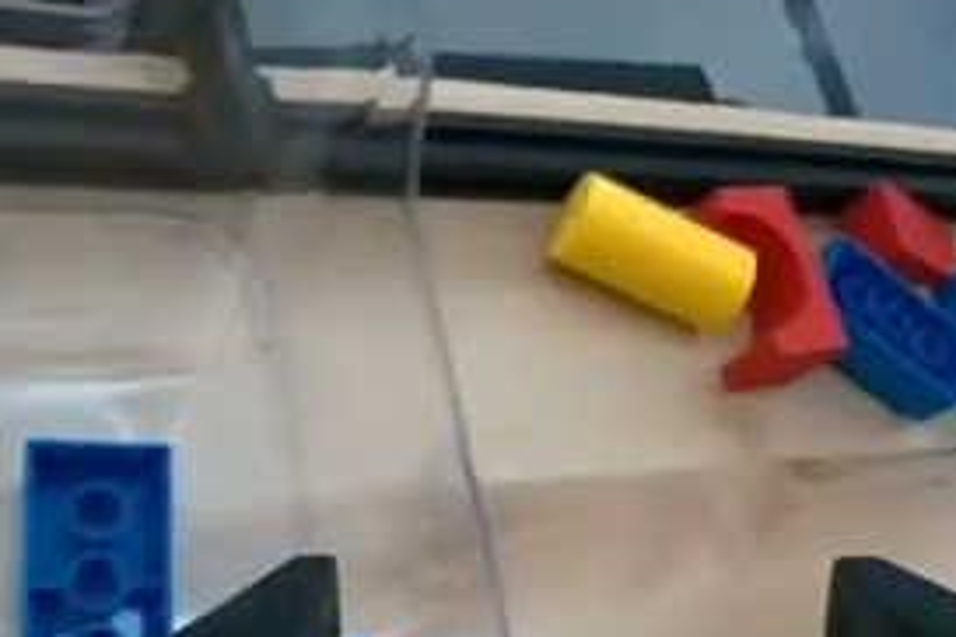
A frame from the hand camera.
How long is the yellow cylinder located at 635,246 please? Reply in plain English.
Around 2.5 in, longest side.
How wide is the yellow cylinder located at 635,246, for grasping purposes? Reply in plain English.
1.2 in wide.
